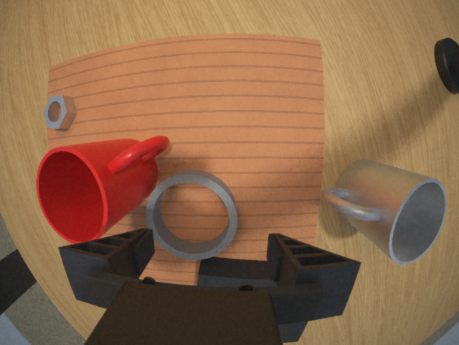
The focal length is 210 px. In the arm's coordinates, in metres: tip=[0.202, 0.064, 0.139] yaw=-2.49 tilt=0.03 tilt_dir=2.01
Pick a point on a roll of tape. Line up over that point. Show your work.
Roll of tape: pixel (176, 241)
Where the gripper would land: (218, 194)
Gap right in the image ≈ -0.046 m
Gap up in the image ≈ -0.053 m
Image right, in the arm's axes = (cos(yaw), sin(yaw)) = (cos(-2.49), sin(-2.49)) = (-0.795, -0.606)
Image up, in the arm's axes = (-sin(yaw), cos(yaw)) = (0.606, -0.795)
Move = gap right * image right + gap up * image up = -0.046 * (-0.795, -0.606) + (-0.053) * (0.606, -0.795) = (0.004, 0.070) m
New position = tip + move = (0.202, 0.064) + (0.004, 0.070) = (0.206, 0.134) m
Distance to move = sqrt(0.004^2 + 0.070^2) = 0.070 m
Already lined up (within 0.02 m)? 0.070 >= 0.02, so no
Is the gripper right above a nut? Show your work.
Nut: pixel (54, 111)
Where the gripper would land: (218, 194)
Gap right in the image ≈ -0.205 m
Gap up in the image ≈ 0.095 m
Image right, in the arm's axes = (cos(yaw), sin(yaw)) = (cos(-2.49), sin(-2.49)) = (-0.795, -0.606)
Image up, in the arm's axes = (-sin(yaw), cos(yaw)) = (0.606, -0.795)
Move = gap right * image right + gap up * image up = -0.205 * (-0.795, -0.606) + 0.095 * (0.606, -0.795) = (0.221, 0.049) m
New position = tip + move = (0.202, 0.064) + (0.221, 0.049) = (0.423, 0.113) m
Distance to move = sqrt(0.221^2 + 0.049^2) = 0.226 m
Lined up (within 0.02 m)? 0.226 >= 0.02, so no
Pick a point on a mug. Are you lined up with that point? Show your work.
Mug: pixel (80, 190)
Where the gripper would land: (218, 194)
Gap right in the image ≈ -0.131 m
Gap up in the image ≈ 0.012 m
Image right, in the arm's axes = (cos(yaw), sin(yaw)) = (cos(-2.49), sin(-2.49)) = (-0.795, -0.606)
Image up, in the arm's axes = (-sin(yaw), cos(yaw)) = (0.606, -0.795)
Move = gap right * image right + gap up * image up = -0.131 * (-0.795, -0.606) + 0.012 * (0.606, -0.795) = (0.111, 0.070) m
New position = tip + move = (0.202, 0.064) + (0.111, 0.070) = (0.313, 0.134) m
Distance to move = sqrt(0.111^2 + 0.070^2) = 0.131 m
Lined up (within 0.02 m)? 0.131 >= 0.02, so no
